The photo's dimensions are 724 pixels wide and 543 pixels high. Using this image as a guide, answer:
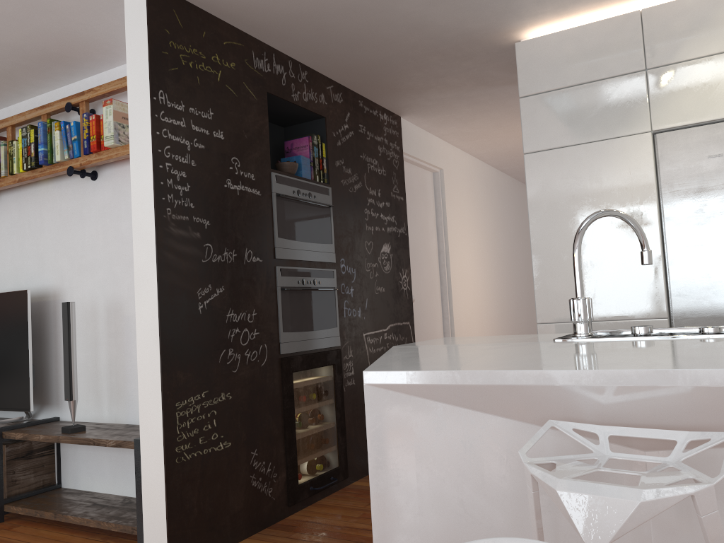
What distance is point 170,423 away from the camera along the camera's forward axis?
260cm

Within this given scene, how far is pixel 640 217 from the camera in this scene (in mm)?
3087

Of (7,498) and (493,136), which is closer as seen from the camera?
(7,498)

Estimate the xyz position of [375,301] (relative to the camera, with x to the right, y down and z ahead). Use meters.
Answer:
(0.09, 0.20, 4.23)

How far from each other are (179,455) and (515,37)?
278 centimetres

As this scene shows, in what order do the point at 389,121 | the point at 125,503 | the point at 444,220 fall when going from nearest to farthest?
the point at 125,503
the point at 389,121
the point at 444,220

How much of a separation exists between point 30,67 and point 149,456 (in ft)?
7.67

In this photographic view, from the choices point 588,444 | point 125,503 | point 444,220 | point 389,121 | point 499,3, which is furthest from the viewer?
point 444,220

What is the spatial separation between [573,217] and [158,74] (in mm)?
2122

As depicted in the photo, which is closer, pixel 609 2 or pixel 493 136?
pixel 609 2

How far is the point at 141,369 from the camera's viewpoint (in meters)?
2.64

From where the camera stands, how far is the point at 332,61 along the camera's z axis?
12.1ft

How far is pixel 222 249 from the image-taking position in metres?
2.96

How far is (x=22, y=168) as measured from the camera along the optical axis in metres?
3.71

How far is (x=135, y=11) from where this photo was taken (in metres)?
2.72

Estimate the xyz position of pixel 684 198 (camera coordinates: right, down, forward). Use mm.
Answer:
(1543, -351, 3005)

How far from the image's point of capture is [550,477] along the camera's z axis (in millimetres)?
1162

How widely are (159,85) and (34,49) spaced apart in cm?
110

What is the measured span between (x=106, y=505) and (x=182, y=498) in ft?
3.11

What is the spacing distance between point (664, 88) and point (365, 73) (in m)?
1.71

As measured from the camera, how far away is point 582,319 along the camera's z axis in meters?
1.89

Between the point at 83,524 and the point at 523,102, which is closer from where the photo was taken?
the point at 83,524

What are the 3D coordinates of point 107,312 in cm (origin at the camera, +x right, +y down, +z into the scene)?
(-145, 23, 357)
